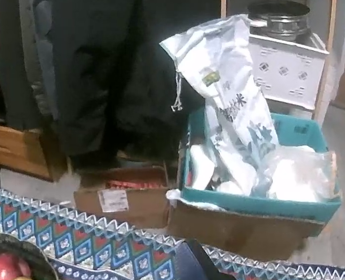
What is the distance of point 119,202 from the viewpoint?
0.81 meters

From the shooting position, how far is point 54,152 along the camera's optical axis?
95.9 centimetres

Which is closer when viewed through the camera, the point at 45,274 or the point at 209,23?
the point at 45,274

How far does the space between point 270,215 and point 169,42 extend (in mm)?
381

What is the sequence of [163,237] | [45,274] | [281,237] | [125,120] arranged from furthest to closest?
[125,120] > [281,237] > [163,237] > [45,274]

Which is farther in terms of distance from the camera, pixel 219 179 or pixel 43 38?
pixel 219 179

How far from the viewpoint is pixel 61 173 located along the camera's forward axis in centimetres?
102.9

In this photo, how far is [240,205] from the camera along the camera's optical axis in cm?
57.4

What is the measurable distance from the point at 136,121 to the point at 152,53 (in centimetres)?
18.0

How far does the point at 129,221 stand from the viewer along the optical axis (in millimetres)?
831

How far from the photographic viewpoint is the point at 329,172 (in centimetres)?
54.5

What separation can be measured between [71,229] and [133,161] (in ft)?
1.70

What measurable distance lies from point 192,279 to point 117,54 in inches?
21.70

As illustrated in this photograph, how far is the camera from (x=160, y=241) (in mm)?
439

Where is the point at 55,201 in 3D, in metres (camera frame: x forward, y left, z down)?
(0.958, 0.390, 0.211)

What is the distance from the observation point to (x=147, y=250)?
42.0 cm

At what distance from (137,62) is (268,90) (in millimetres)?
351

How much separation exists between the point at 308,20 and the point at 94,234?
0.81 meters

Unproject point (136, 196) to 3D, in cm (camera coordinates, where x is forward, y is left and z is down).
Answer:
(81.7, 9.7, 15.2)

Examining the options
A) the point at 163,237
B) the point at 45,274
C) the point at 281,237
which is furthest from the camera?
the point at 281,237

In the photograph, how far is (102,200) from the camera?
31.82 inches

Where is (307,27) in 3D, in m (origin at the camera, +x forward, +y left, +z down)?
(0.777, -0.410, -0.316)
